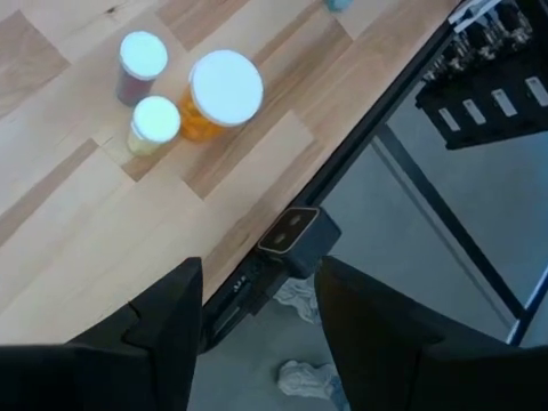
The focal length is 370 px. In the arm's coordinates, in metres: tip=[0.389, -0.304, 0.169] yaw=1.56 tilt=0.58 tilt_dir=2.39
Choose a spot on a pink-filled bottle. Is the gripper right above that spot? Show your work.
Pink-filled bottle: pixel (144, 53)
Where the gripper would land: (145, 251)
Offset right in the image ≈ -0.013 m
Offset up in the image ≈ 0.114 m
Image right, in the arm's axes = (cos(yaw), sin(yaw)) = (cos(1.56), sin(1.56)) = (0.011, 1.000)
Image up, in the arm's axes = (-sin(yaw), cos(yaw)) = (-1.000, 0.011)
Move = offset right × image right + offset up × image up = -0.013 × (0.011, 1.000) + 0.114 × (-1.000, 0.011) = (-0.114, -0.012) m
New position = tip + move = (0.389, -0.304) + (-0.114, -0.012) = (0.275, -0.316) m
Length of the move = √((-0.114)² + (-0.012)²) = 0.115 m
Lined up (within 0.02 m)? 0.115 ≥ 0.02, so no
